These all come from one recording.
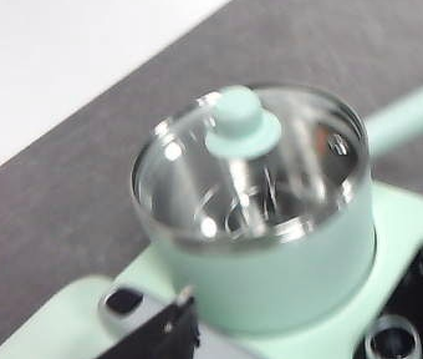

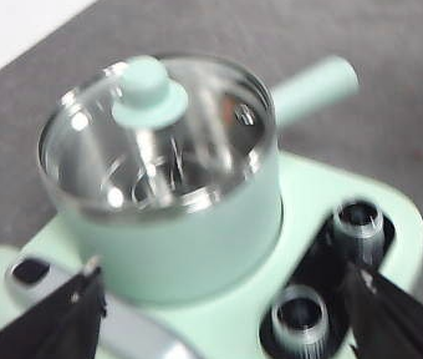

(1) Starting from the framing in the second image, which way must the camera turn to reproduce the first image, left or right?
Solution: Left
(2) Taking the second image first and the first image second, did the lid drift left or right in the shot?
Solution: Right
